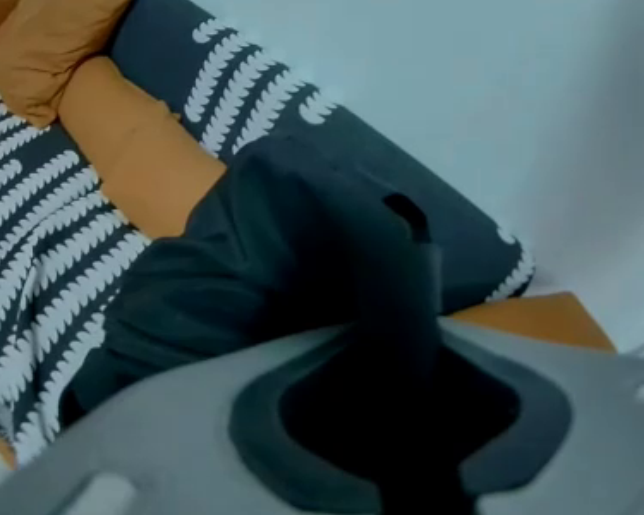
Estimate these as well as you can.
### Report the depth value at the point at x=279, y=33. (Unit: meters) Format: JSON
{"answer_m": 0.348}

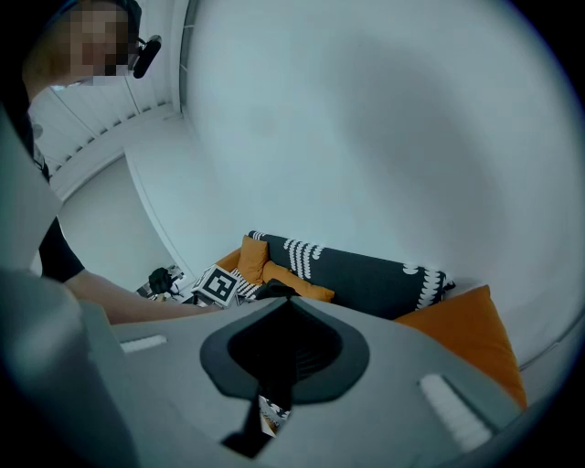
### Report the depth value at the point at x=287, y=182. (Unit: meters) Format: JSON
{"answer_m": 0.626}

